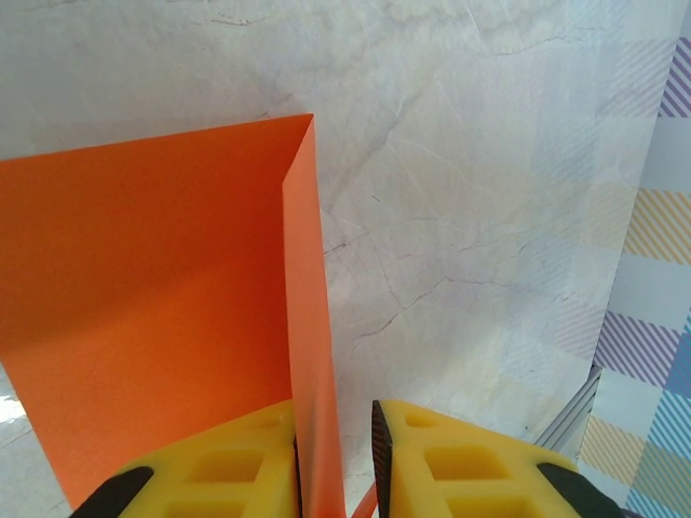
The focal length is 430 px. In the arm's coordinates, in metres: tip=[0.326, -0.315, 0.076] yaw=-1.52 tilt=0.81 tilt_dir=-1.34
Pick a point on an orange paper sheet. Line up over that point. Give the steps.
Orange paper sheet: at (164, 310)
Going straight down, the gripper lands at: (215, 338)
Error right in the image ≈ -0.013 m
Error up in the image ≈ 0.014 m
Image right, in the arm's axes = (cos(yaw), sin(yaw)) = (cos(-1.52), sin(-1.52)) = (0.051, -0.999)
Image up, in the arm's axes = (-sin(yaw), cos(yaw)) = (0.999, 0.051)
Move = error right × image right + error up × image up = -0.013 × (0.051, -0.999) + 0.014 × (0.999, 0.051) = (0.013, 0.014) m
Goal = tip + move = (0.326, -0.315) + (0.013, 0.014) = (0.339, -0.301) m
Distance to move = √(0.013² + 0.014²) = 0.019 m
Lined up already (within 0.02 m)? 0.019 < 0.02, so yes
